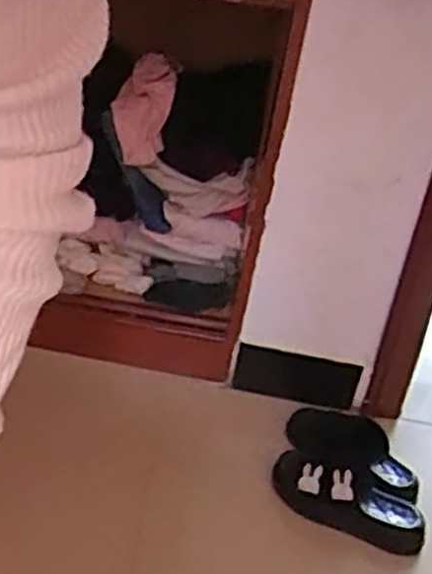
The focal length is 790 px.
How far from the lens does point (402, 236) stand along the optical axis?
4.513 ft

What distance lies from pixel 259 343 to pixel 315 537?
419mm

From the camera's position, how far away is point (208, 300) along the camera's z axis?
1577mm

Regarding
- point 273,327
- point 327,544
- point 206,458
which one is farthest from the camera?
point 273,327

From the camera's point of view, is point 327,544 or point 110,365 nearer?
point 327,544

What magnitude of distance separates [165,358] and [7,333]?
1221 mm

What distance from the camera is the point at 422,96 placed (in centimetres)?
133.4

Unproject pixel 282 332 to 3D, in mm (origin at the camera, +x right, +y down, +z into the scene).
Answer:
(127, 87, 1537)

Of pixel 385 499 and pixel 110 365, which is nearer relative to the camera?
pixel 385 499

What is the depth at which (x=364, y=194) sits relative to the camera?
1455 millimetres

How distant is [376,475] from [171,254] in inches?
23.50

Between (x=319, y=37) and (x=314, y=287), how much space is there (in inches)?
19.16

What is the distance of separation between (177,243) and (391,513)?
68.6cm

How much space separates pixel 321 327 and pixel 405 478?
0.318m

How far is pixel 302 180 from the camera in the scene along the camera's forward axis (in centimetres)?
157.6

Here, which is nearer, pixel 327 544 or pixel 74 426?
pixel 327 544

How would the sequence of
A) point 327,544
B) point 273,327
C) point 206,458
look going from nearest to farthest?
1. point 327,544
2. point 206,458
3. point 273,327

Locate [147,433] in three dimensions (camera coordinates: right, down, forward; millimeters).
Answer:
(-125, 267, 1432)

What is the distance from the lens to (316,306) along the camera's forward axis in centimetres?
151.0

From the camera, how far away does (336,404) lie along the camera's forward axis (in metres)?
1.498

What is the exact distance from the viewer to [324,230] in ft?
4.985

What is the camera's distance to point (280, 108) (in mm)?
1273

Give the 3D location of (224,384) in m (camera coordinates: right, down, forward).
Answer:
(0.015, 0.185, 1.505)
